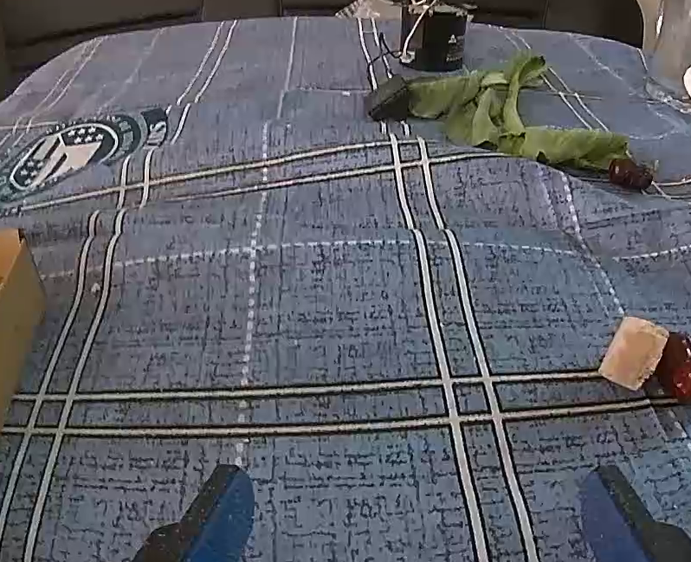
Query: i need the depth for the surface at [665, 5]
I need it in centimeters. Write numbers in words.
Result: Thirty-nine centimetres
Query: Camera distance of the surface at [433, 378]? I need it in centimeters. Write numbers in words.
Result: Eighteen centimetres
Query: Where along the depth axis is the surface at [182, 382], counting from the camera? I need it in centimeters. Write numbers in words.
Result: Nineteen centimetres
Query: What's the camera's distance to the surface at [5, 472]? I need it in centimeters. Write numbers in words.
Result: Sixteen centimetres
